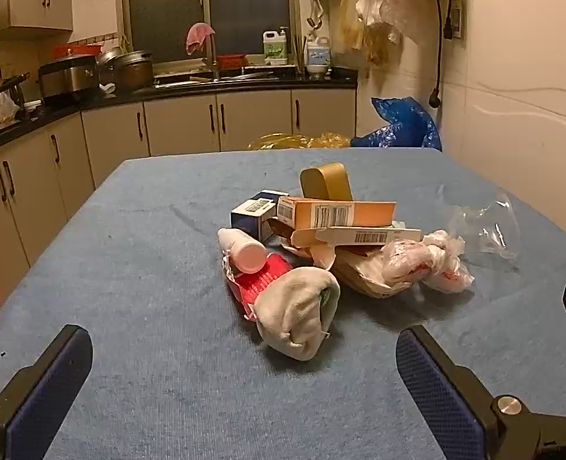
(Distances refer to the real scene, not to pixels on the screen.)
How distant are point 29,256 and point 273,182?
3.675 ft

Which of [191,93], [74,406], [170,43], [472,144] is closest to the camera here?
[74,406]

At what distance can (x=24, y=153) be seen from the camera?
3.570 ft

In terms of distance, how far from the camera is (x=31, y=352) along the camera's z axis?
219 millimetres

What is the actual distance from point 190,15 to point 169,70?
40.2cm

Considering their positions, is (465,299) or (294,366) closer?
(294,366)

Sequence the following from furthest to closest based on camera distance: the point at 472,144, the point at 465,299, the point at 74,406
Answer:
the point at 472,144
the point at 465,299
the point at 74,406

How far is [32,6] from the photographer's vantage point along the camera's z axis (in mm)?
1277

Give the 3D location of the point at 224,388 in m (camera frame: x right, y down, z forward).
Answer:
(-0.036, 0.103, 0.215)

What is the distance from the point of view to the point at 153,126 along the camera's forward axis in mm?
1671

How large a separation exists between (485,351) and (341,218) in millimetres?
169

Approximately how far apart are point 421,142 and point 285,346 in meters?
0.927

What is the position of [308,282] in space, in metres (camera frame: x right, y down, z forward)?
(0.017, 0.034, 0.231)

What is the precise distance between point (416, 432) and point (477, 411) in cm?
14.3

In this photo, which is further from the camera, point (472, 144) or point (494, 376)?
point (472, 144)

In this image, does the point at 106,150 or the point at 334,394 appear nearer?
the point at 334,394

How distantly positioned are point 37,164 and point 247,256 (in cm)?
134.1

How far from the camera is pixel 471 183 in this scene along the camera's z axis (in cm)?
56.7

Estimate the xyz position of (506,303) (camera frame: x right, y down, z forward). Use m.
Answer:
(0.212, 0.068, 0.285)

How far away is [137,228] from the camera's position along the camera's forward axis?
419 mm

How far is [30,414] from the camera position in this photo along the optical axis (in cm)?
6.1

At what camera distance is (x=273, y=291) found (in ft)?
0.769

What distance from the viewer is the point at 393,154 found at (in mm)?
715
